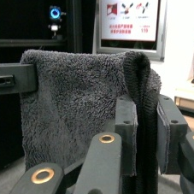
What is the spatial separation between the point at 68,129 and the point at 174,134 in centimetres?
10.8

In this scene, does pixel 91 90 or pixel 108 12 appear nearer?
pixel 91 90

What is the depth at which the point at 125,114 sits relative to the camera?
0.268 ft

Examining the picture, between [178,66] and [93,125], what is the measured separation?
4.131 ft

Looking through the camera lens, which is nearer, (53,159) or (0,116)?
(53,159)

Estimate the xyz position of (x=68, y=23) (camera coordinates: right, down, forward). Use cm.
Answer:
(-20.3, -53.2, 139.2)

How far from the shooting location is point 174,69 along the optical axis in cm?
124.2

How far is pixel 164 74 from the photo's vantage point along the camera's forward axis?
1300 mm

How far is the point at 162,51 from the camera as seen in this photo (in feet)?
4.011

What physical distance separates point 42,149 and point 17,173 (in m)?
1.610

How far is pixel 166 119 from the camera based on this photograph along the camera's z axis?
7.7 cm

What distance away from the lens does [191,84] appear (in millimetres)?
1323

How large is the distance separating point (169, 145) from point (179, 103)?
1317mm

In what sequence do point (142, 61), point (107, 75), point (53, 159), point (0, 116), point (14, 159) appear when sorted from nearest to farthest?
point (142, 61) → point (107, 75) → point (53, 159) → point (0, 116) → point (14, 159)

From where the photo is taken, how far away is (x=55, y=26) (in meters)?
1.389

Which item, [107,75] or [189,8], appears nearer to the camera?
[107,75]

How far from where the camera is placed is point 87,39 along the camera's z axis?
1480 millimetres

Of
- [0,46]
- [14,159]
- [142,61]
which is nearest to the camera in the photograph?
[142,61]

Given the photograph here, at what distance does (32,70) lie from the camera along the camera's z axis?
0.173m

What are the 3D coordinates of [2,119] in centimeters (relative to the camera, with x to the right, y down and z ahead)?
(-64.0, 15.4, 140.4)

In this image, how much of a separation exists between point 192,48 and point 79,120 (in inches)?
59.28

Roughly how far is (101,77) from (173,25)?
126.8 cm

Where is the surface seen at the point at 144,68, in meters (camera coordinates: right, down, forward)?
(0.025, -0.015, 0.094)
